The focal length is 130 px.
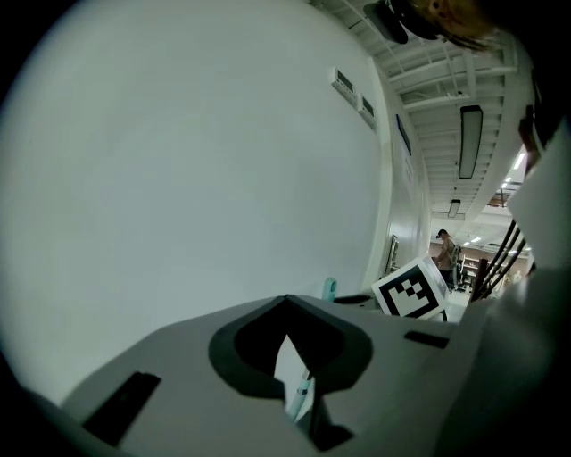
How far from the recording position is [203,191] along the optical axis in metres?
0.130

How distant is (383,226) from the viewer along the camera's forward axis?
13.63 inches

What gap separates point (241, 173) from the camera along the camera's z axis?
0.491 ft

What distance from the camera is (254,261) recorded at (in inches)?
6.64

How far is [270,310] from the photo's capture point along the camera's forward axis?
0.081 metres

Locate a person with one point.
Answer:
(443, 254)

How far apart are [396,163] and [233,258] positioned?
0.668 meters

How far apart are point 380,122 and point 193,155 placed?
1.899 ft

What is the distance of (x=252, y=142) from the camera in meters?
0.151

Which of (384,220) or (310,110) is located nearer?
(310,110)

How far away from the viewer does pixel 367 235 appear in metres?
0.329

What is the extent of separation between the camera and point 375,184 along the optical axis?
0.334m

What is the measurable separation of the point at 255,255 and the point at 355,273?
279mm

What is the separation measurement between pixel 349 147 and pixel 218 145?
266 millimetres

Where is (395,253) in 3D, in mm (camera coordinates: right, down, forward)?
(460, 103, 467)

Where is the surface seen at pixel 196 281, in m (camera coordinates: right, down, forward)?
(-0.101, 0.061, 0.132)

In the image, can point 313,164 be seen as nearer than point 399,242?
Yes
